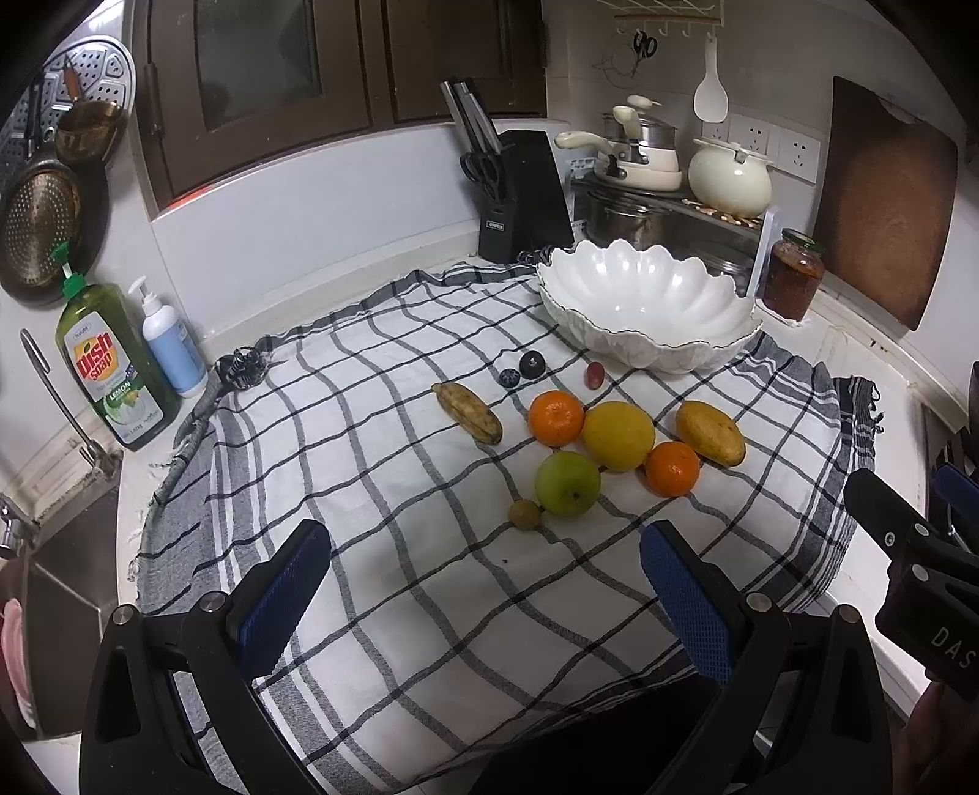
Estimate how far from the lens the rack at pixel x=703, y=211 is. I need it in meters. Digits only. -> 0.486
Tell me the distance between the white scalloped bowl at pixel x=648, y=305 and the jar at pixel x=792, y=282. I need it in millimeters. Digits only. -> 279
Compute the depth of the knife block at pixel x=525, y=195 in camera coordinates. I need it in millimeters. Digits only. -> 527
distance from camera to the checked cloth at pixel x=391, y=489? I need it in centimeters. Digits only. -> 30.6
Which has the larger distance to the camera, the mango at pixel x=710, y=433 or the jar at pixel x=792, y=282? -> jar
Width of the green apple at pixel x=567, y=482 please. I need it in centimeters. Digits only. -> 5.0
